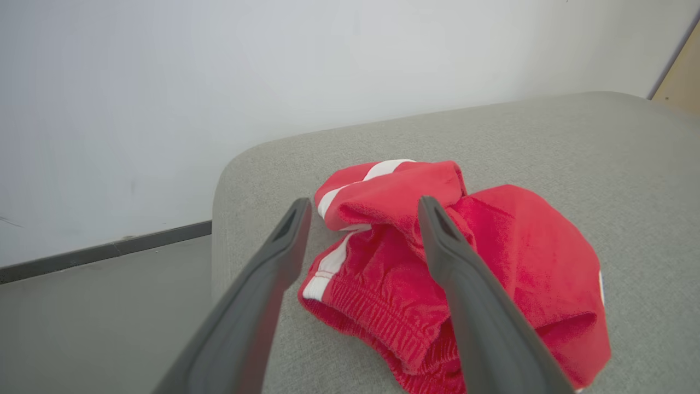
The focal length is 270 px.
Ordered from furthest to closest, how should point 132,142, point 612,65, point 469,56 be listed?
1. point 612,65
2. point 469,56
3. point 132,142

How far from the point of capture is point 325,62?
0.584m

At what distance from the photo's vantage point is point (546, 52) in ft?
2.450

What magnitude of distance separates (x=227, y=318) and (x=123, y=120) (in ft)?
2.179

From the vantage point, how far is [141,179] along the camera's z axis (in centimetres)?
61.2

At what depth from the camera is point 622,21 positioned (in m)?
0.763

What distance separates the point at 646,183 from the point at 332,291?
0.427 m

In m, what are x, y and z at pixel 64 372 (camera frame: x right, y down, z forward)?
(-0.574, 0.323, 0.502)

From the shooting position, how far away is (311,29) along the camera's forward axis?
53.8 centimetres

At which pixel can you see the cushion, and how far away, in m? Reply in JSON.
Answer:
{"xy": [601, 163], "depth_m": 0.346}

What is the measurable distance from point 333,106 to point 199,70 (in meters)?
0.285

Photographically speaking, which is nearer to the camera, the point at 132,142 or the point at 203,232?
the point at 132,142

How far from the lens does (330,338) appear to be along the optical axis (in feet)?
0.667

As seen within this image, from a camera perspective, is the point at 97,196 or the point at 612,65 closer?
the point at 97,196

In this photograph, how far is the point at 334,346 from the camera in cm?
19.9

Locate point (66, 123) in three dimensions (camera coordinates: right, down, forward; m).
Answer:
(-0.549, -0.172, 0.497)

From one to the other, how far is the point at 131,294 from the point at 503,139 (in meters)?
0.852

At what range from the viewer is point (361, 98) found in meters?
0.659
